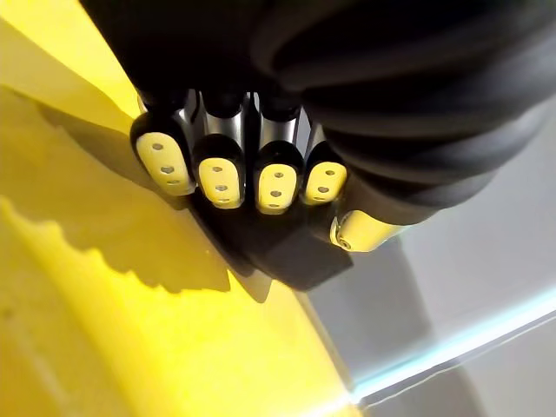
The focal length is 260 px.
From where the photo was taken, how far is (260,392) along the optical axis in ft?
0.338

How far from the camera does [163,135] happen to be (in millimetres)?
68

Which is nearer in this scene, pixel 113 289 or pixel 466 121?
pixel 466 121

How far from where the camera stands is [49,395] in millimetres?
87

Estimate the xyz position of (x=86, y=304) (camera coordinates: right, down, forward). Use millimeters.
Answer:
(-80, 36, 107)

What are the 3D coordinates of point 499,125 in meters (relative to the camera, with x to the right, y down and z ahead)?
(0.042, -0.018, 0.051)

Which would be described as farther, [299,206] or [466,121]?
[299,206]

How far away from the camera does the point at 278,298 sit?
0.420ft

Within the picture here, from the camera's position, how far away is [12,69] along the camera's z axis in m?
0.093

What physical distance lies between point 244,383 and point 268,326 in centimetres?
2.4

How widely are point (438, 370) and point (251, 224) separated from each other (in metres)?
0.934

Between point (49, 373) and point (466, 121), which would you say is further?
point (49, 373)

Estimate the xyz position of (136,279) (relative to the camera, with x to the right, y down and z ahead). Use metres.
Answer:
(-0.053, 0.022, 0.095)

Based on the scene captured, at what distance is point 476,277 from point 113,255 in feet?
3.061

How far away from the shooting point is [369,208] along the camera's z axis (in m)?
0.080

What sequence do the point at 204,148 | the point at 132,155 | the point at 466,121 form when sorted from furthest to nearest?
the point at 132,155 > the point at 204,148 > the point at 466,121

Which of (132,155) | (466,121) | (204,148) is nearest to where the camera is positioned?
(466,121)

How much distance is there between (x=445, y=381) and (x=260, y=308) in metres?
0.934

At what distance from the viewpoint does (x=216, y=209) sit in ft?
0.338

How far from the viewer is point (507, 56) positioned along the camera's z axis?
0.042 m

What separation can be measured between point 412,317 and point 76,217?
0.862 meters

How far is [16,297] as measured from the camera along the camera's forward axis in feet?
0.314

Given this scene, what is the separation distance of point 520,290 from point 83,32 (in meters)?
1.064
